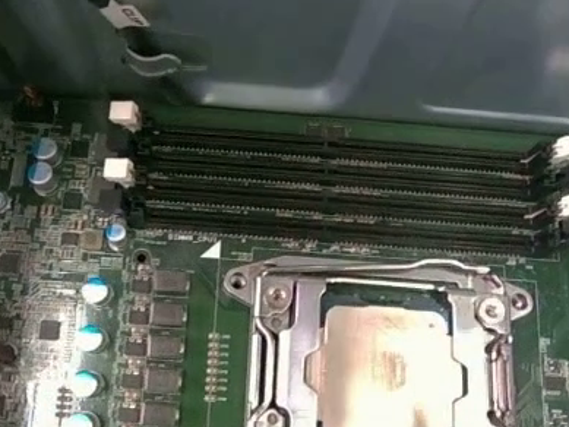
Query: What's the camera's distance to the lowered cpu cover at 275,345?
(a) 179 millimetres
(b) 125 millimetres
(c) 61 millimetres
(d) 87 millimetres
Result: (a) 179 millimetres
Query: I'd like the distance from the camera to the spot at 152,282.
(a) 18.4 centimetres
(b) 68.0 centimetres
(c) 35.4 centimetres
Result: (a) 18.4 centimetres
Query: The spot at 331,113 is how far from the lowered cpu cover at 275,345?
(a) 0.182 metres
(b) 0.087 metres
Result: (b) 0.087 metres
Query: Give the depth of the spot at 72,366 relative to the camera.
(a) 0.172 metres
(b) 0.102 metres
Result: (a) 0.172 metres
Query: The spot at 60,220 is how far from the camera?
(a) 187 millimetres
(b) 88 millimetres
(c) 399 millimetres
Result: (a) 187 millimetres
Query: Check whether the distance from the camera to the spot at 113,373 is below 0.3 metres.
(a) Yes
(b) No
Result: (a) Yes
